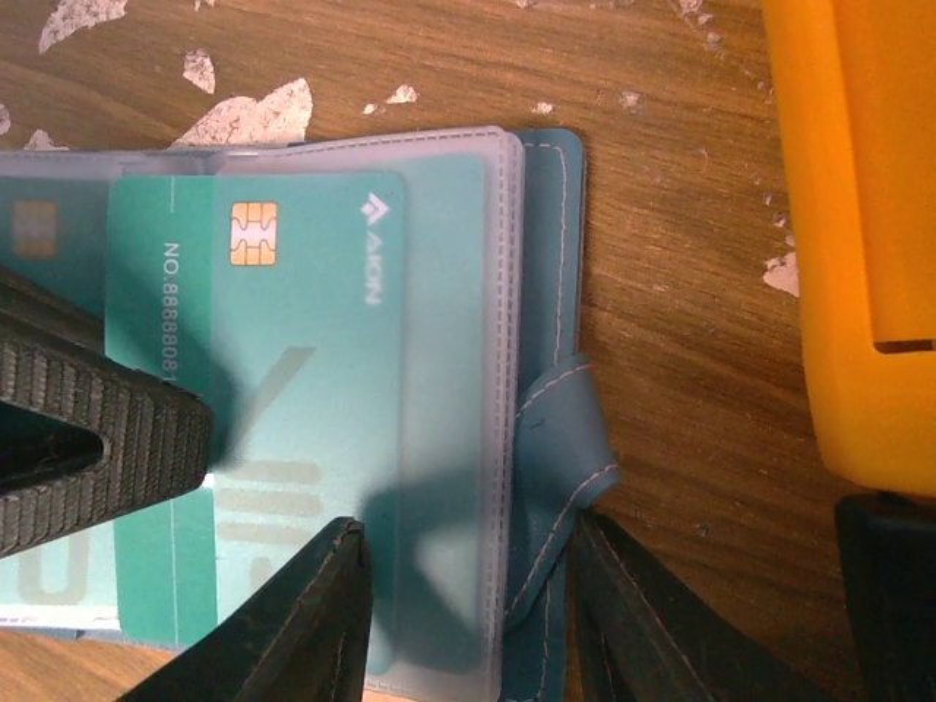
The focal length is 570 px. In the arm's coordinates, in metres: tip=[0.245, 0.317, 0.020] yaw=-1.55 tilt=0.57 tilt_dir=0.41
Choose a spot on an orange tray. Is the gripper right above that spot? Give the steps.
Orange tray: at (863, 233)
Going straight down, the gripper lands at: (473, 550)
Gap right in the image ≈ 0.051 m
Gap up in the image ≈ 0.044 m
Image right, in the arm's axes = (cos(yaw), sin(yaw)) = (cos(-1.55), sin(-1.55)) = (0.021, -1.000)
Image up, in the arm's axes = (-sin(yaw), cos(yaw)) = (1.000, 0.021)
Move = gap right × image right + gap up × image up = 0.051 × (0.021, -1.000) + 0.044 × (1.000, 0.021) = (0.045, -0.050) m
New position = tip + move = (0.245, 0.317) + (0.045, -0.050) = (0.290, 0.267) m
Length of the move = √(0.045² + (-0.050)²) = 0.067 m
Lined up (within 0.02 m)? 0.067 ≥ 0.02, so no
